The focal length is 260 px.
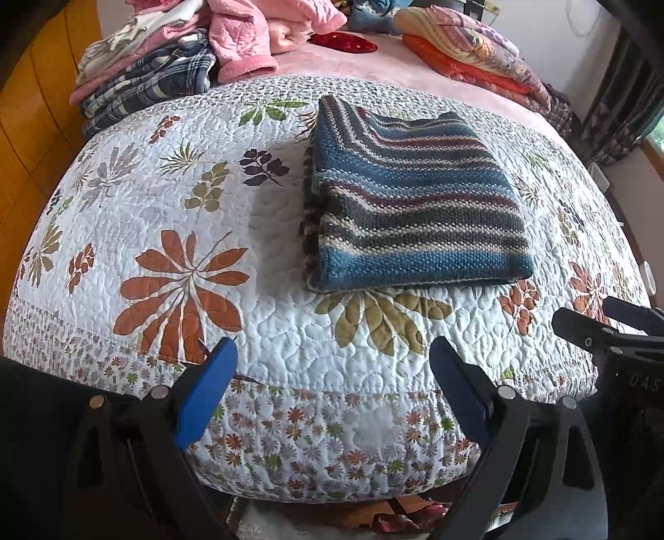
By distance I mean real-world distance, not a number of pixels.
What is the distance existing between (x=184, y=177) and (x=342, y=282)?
0.28m

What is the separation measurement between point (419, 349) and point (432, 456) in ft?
0.33

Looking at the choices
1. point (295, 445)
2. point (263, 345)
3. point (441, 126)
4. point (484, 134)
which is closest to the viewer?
point (295, 445)

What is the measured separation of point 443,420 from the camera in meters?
0.18

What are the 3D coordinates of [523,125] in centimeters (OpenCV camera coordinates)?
(55.3, -42.4, 49.6)

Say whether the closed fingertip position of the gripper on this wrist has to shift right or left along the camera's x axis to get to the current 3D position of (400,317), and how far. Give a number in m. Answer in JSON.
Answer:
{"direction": "right", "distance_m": 0.063}

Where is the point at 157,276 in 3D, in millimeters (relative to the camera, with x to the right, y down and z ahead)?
(-188, 5, 225)

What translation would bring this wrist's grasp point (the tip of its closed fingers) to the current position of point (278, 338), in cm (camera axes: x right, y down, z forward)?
(-4.7, 2.3, 7.9)

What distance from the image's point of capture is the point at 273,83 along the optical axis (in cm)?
44.7

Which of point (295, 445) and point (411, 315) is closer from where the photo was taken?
point (295, 445)

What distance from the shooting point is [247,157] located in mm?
314

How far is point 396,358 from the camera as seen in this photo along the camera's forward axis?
0.691 feet

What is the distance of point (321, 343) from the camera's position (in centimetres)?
21.2

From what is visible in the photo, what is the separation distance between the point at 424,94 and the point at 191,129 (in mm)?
532

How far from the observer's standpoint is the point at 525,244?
21.6 cm

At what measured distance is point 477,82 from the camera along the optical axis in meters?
0.59

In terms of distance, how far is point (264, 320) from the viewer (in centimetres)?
21.6

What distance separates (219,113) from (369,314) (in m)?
0.45

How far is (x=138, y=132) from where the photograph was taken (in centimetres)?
36.7

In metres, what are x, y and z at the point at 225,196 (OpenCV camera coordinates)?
(-0.130, -0.090, 0.279)

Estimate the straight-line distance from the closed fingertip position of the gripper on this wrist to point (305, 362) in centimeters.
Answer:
8.7

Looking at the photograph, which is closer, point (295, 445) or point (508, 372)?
point (295, 445)

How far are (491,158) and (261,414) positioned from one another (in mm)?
360

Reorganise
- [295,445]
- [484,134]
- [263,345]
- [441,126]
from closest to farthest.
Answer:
1. [295,445]
2. [263,345]
3. [441,126]
4. [484,134]

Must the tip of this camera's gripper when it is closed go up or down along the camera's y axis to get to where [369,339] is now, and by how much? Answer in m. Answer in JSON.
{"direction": "down", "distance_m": 0.026}

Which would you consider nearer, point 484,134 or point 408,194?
point 408,194

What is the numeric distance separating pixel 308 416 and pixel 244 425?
54mm
